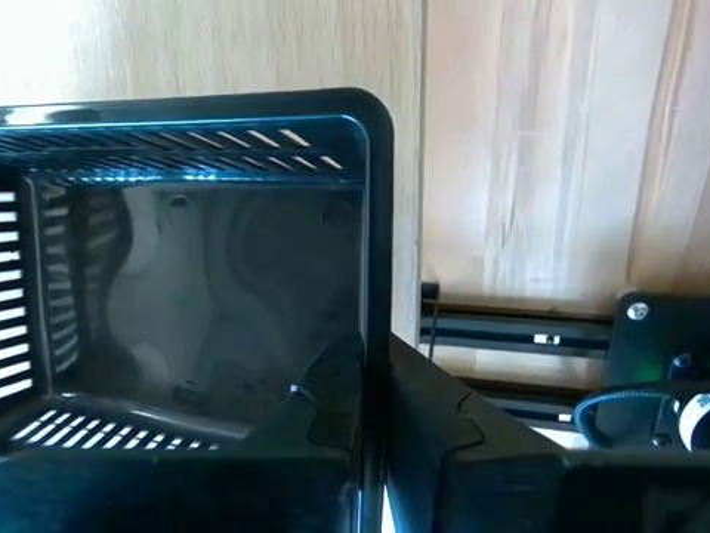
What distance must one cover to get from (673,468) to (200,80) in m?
0.311

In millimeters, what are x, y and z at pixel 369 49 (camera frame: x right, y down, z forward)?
(7, -120, 267)

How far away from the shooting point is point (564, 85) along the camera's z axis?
253mm

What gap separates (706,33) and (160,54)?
0.963 ft

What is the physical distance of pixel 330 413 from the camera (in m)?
0.066

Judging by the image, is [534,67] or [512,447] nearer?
[512,447]

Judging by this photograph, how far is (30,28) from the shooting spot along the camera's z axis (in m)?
0.304

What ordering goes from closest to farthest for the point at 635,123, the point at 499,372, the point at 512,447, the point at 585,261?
1. the point at 512,447
2. the point at 635,123
3. the point at 585,261
4. the point at 499,372

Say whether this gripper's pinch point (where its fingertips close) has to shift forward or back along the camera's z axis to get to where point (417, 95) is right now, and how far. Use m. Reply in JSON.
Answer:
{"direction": "forward", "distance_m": 0.160}

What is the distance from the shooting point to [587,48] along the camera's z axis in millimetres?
245

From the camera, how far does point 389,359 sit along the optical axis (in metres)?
0.089

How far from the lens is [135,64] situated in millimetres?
297

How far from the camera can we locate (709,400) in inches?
9.22

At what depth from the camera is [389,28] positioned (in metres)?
0.261

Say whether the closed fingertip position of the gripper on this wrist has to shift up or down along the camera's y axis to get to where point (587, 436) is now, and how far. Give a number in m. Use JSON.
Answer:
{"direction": "down", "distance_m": 0.079}

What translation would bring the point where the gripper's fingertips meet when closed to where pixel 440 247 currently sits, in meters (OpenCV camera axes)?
(0.047, -0.032, 0.189)

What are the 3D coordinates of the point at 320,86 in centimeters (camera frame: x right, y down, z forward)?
(-2.1, -10.5, 27.9)

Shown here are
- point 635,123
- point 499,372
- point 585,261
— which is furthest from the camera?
point 499,372

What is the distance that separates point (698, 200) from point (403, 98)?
0.546 feet

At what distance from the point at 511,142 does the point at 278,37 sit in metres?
0.145

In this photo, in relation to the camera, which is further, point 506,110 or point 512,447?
point 506,110

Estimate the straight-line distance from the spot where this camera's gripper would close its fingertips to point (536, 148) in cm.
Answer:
20.2

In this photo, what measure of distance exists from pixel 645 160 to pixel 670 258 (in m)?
0.058

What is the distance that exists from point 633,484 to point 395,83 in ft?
0.861

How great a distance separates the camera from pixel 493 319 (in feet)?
0.984

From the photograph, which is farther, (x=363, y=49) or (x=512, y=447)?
(x=363, y=49)

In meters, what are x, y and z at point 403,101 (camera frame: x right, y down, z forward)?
(0.027, -0.093, 0.273)
